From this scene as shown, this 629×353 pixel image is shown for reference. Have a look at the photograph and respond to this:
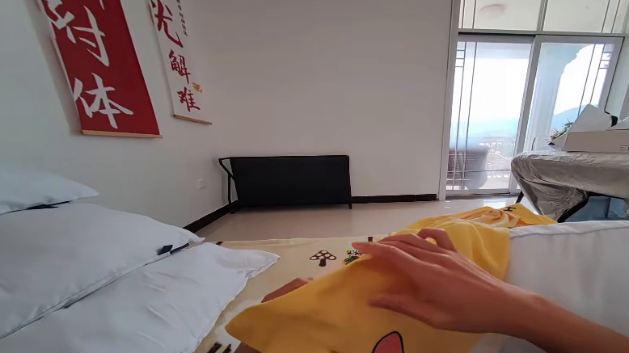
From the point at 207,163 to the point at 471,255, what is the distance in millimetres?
2336

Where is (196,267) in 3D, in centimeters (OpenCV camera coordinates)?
(-28.2, 29.6, 67.8)

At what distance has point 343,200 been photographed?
8.230ft

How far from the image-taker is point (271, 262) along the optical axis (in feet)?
2.806

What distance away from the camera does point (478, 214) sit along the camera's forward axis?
29.85 inches

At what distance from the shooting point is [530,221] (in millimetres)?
707

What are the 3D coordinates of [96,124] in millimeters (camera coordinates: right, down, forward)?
(-983, -304, 1489)

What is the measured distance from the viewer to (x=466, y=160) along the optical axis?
111.70 inches

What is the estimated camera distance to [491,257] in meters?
0.248

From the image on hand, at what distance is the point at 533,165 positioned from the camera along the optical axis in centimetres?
129.0

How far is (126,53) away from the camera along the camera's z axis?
1.664 m

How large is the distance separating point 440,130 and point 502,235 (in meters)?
2.538

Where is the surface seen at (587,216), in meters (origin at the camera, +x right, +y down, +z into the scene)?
(2.067, 0.379, 1.573)

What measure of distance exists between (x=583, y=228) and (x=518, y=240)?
88 millimetres

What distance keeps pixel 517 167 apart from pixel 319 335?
181.7 centimetres

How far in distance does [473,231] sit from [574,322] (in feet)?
0.474

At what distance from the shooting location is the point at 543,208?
151.0cm
